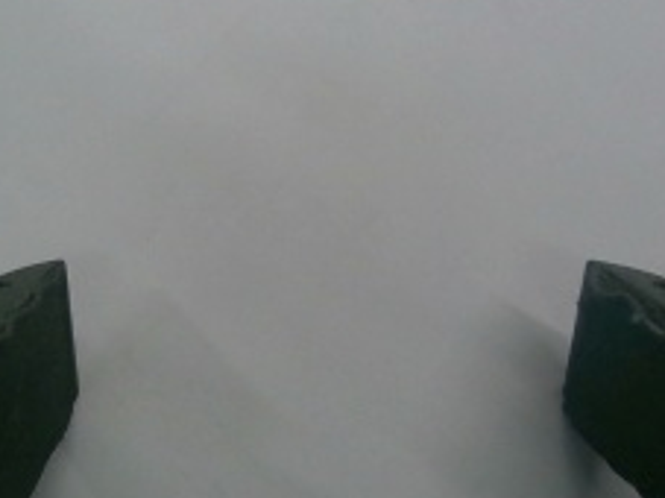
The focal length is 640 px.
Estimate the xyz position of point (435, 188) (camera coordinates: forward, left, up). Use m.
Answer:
(0.122, -0.019, 0.011)

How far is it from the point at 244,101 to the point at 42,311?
0.231 ft

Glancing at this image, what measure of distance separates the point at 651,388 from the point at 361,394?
0.134 feet

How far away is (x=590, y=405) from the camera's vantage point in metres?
0.088

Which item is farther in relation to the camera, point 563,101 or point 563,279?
point 563,101

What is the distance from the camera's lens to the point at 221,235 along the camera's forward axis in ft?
0.370

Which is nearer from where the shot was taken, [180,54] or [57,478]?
[57,478]

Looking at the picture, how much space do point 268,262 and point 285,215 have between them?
10mm

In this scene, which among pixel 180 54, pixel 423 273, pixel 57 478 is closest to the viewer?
pixel 57 478

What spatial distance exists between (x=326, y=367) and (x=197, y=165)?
46 millimetres

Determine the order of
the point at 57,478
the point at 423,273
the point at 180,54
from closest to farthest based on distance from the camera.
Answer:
the point at 57,478
the point at 423,273
the point at 180,54

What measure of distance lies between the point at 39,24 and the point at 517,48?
4.10 inches

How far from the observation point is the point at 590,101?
0.446 ft

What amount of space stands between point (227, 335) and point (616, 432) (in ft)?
0.188

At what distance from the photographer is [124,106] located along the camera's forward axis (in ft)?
0.411

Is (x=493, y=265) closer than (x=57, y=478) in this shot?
No

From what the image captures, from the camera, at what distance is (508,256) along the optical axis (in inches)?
4.57

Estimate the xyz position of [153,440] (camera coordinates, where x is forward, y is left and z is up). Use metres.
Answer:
(0.094, 0.027, -0.029)

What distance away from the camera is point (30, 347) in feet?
0.223

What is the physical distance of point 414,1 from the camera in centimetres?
14.7

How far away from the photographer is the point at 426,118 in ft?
0.427

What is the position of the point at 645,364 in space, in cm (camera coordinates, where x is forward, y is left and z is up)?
(7.8, -3.6, -1.4)

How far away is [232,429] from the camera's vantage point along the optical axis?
9.6 cm
